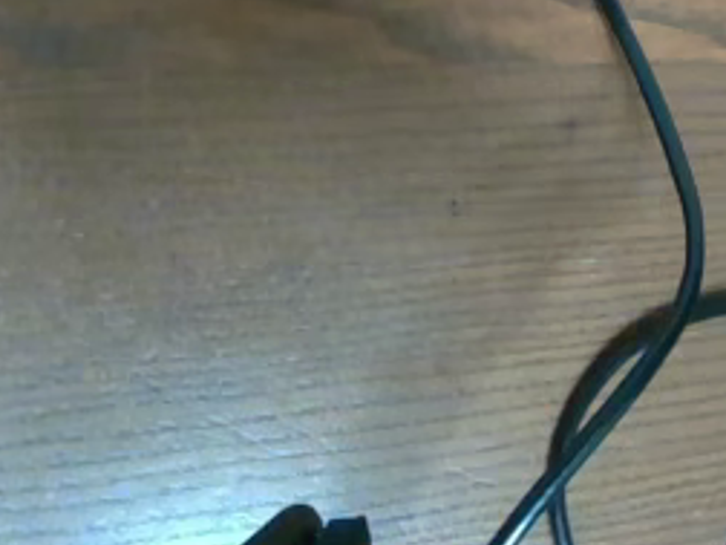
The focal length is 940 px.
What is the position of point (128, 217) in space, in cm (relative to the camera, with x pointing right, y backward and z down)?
(-5.0, -21.9, -1.2)

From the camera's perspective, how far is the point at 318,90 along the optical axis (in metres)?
0.227

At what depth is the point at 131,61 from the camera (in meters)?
0.219

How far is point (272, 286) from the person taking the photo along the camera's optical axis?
0.225 m

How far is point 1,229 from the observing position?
215mm

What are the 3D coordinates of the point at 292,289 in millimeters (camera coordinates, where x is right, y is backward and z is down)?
(-15, -226, 4)

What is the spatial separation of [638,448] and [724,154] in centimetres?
8.4

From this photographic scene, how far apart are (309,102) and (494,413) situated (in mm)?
88

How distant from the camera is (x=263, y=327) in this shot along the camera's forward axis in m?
0.225

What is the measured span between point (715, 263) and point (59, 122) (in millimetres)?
166

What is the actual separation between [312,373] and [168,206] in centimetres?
5.0

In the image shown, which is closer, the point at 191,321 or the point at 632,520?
the point at 191,321

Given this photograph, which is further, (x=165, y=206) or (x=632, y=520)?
(x=632, y=520)

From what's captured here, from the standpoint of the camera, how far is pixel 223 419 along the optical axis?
0.223 m

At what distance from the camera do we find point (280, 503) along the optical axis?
0.740 ft

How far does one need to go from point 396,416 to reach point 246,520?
0.133ft

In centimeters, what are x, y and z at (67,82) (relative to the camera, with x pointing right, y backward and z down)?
(-6.2, -21.7, -4.1)

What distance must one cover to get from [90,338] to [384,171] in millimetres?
75

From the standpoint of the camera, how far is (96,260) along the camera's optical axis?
218 millimetres

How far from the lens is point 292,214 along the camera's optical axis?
226mm
